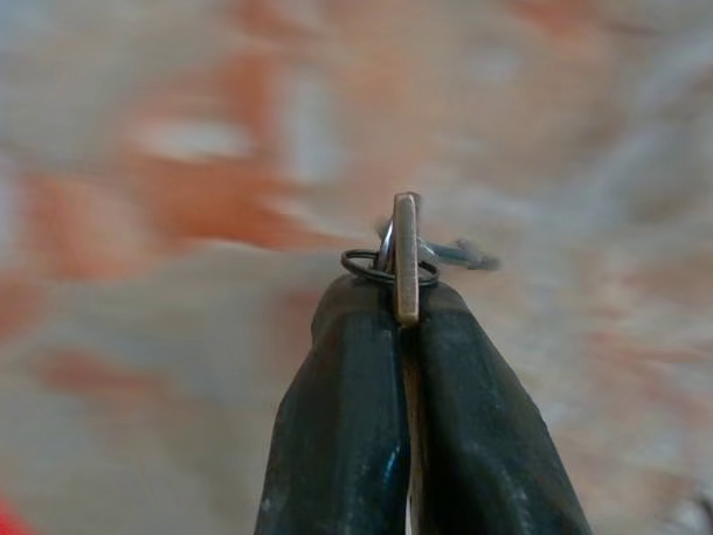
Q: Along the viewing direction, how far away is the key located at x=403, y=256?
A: 8.0 cm
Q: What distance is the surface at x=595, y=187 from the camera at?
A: 24.9 cm
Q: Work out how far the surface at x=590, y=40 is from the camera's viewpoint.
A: 19.6 cm
